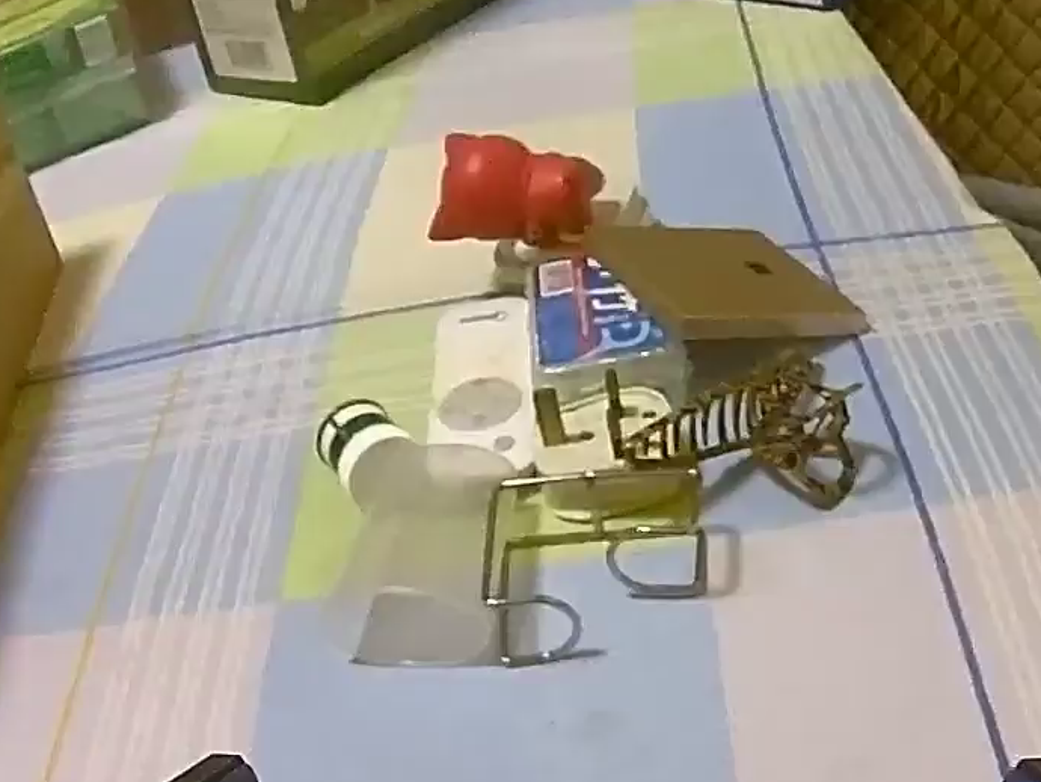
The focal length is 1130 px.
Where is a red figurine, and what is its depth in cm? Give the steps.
Position in the image: (501, 190)
Edges: (441, 186), (598, 193)
Size in pixels = √((598 − 441)² + (193 − 186)²) = 157 px
Real size ≈ 6.7 cm
Distance from the camera = focal length × real size / size in pixels = 1130 × 6.7 / 157 = 48.2 cm
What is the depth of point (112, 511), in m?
0.430
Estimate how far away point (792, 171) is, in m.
0.557
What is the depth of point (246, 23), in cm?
67.7
